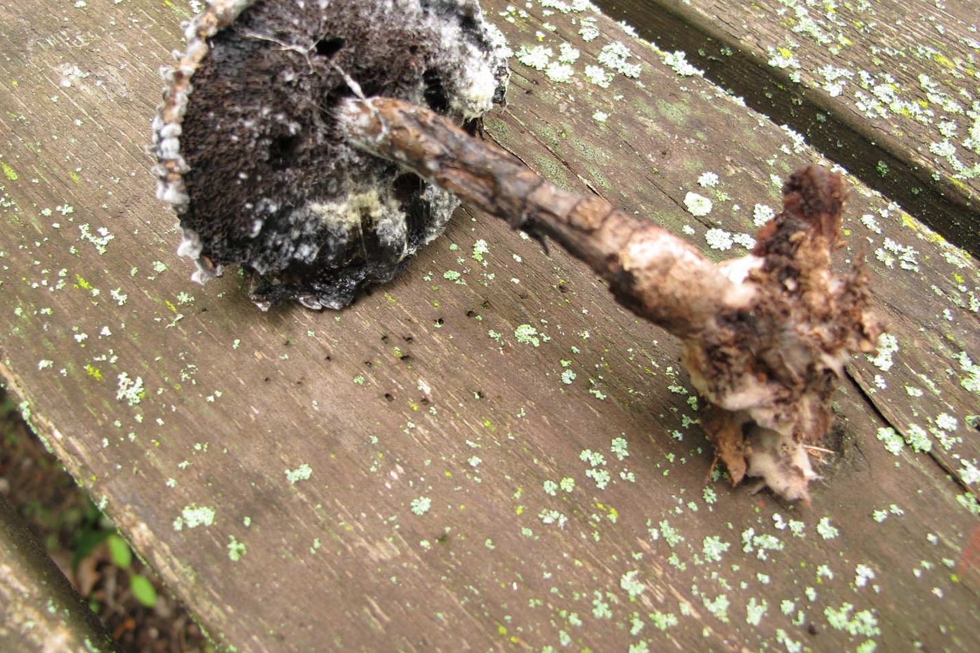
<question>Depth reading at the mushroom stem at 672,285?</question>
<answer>~14.9 centimetres</answer>
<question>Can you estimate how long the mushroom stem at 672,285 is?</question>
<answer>~10.3 centimetres</answer>
